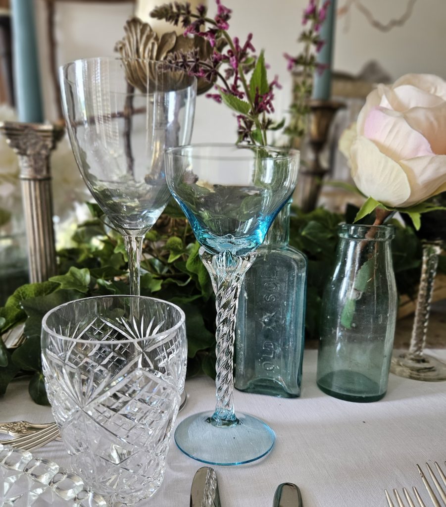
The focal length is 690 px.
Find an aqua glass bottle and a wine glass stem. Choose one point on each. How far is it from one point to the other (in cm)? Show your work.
Aqua glass bottle: pixel (272, 318), depth ~ 41.4 cm
Wine glass stem: pixel (225, 323), depth ~ 37.7 cm
Offset in the image plane ~ 2.9 cm
Depth offset = 41.4 - 37.7 = 3.7 cm
Distance = sqrt(offset in the image plane**2 + depth offset**2) = sqrt(2.9**2 + 3.7**2) = 4.7 cm
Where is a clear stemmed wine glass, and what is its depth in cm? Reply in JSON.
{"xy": [227, 253], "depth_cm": 36.1}
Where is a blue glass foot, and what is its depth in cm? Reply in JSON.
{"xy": [224, 440], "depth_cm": 37.2}
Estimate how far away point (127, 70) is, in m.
0.392
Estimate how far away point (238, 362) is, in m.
0.425
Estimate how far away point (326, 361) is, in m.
0.430
